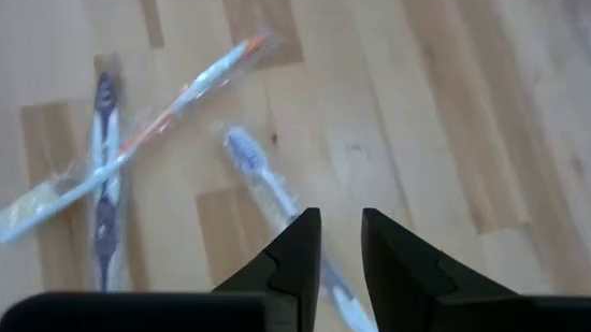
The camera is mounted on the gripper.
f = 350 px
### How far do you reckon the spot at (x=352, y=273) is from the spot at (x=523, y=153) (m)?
0.159

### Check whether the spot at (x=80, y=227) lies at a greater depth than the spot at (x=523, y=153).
no

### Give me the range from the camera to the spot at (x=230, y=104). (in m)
0.228

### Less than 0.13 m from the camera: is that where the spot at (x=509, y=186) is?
no

